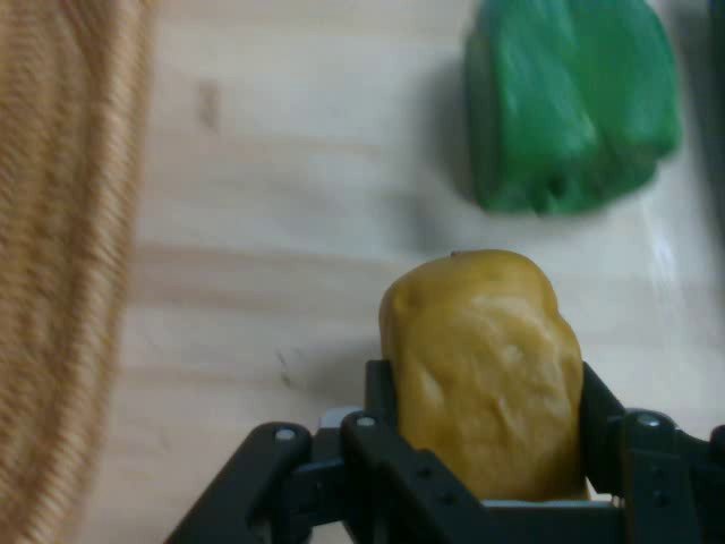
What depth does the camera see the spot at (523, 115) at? 22.0 centimeters
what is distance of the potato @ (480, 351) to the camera 15.7 centimeters
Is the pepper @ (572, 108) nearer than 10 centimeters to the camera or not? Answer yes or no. no
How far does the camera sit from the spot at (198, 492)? 24.9 centimeters
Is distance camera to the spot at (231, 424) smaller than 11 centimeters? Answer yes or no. no
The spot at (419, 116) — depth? 27.8 centimeters
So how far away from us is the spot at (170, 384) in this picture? 25.6 centimeters
